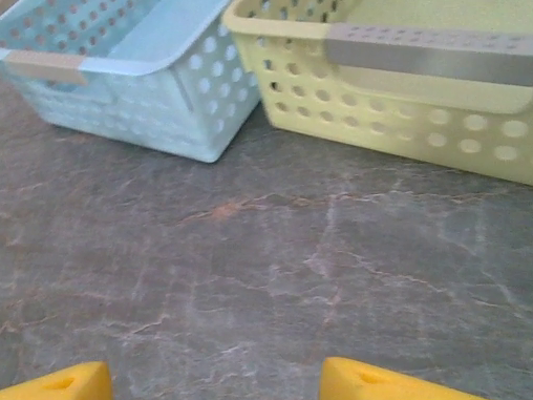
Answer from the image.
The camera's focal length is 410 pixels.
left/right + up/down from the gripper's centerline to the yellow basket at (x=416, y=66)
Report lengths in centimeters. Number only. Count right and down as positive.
8.1, -5.8
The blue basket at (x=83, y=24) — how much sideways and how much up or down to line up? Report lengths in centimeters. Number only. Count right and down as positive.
-11.6, -7.3
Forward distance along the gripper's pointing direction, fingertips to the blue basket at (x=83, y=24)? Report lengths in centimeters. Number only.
33.9
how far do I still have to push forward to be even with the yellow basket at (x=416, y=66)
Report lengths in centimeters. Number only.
10.4
